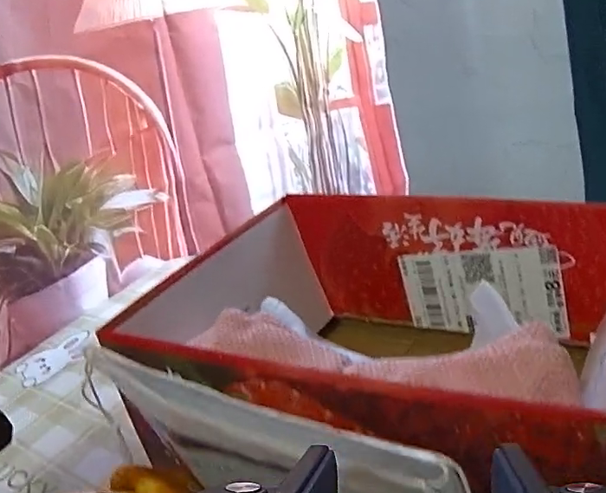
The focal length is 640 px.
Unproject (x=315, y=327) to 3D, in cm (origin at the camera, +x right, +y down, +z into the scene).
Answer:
(1.0, 6.9, 55.4)

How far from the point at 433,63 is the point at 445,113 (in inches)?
6.90

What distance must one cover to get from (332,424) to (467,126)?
6.400ft

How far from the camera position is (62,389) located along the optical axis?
23.17 inches

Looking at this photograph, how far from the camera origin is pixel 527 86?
1976 mm

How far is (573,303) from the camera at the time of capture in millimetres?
444

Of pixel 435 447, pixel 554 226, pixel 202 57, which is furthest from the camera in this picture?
pixel 202 57

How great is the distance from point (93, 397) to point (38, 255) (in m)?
0.218

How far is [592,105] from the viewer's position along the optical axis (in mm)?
499

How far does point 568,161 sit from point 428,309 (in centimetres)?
172.2

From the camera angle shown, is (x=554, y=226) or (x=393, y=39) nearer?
(x=554, y=226)

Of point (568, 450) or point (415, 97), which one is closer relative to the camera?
point (568, 450)

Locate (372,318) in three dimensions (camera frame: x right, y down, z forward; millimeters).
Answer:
(59, 62, 551)

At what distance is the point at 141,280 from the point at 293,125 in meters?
0.358

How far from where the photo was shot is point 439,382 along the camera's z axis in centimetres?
29.0

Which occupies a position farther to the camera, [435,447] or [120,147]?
[120,147]

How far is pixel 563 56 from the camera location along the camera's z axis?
1.896 m

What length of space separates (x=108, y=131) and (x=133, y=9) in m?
0.156

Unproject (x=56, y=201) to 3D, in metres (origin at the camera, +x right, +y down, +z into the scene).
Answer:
(-0.287, -0.056, 0.713)

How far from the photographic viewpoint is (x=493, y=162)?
2.121 meters

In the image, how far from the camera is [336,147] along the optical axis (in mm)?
1089

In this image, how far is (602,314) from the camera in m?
0.435

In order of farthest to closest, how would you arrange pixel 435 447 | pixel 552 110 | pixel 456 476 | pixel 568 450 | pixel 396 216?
pixel 552 110 > pixel 396 216 > pixel 435 447 > pixel 568 450 > pixel 456 476
